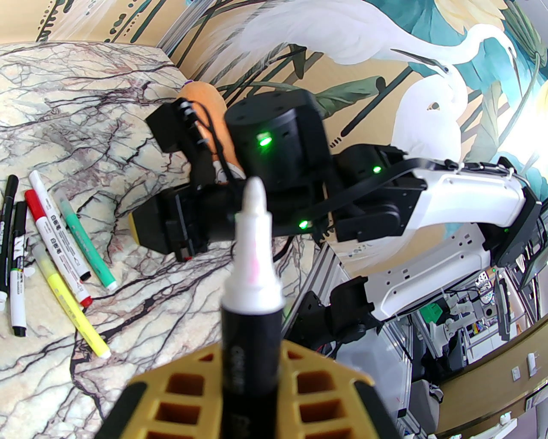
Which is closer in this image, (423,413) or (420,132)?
(420,132)

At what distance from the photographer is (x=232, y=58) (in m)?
0.677

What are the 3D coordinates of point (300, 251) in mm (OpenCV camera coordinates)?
(110, 88, 609)

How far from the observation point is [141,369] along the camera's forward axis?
0.251 m

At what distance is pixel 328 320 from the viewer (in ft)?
1.361

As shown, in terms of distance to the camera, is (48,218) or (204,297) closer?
(48,218)

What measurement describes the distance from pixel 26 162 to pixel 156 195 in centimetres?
19.7

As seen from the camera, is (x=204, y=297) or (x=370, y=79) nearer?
(x=204, y=297)

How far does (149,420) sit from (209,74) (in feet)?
2.608

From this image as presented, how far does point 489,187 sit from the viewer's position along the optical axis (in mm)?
211

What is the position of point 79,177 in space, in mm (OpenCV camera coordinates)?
(-221, -43, 320)

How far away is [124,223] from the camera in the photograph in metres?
0.341

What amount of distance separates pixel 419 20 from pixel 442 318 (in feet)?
3.805

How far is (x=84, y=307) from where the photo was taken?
24.0cm

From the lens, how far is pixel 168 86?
60.0 centimetres

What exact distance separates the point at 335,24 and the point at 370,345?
79.3 centimetres

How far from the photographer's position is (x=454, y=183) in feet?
0.691

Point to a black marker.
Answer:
[252, 266]
